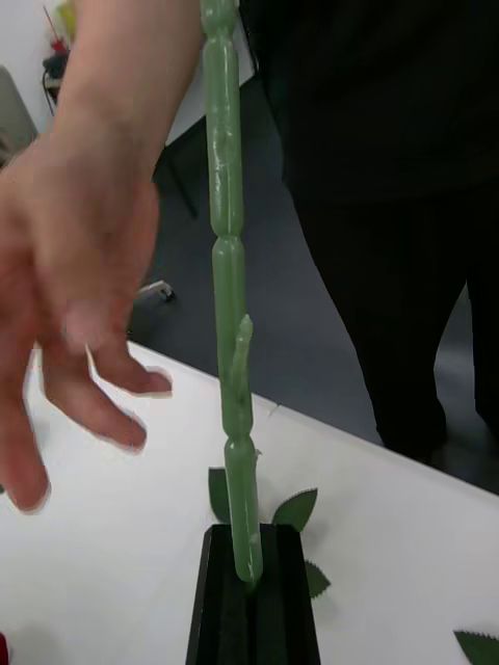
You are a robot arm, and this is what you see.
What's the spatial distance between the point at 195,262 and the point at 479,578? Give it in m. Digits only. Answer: 1.72
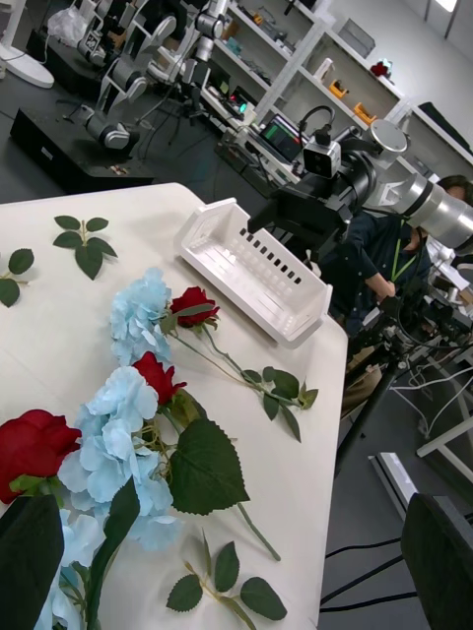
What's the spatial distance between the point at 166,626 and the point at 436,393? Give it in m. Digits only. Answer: 3.63
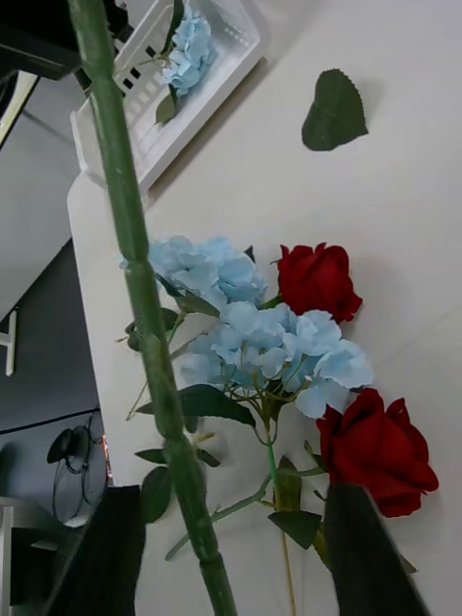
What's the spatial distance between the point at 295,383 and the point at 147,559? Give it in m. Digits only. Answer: 0.30
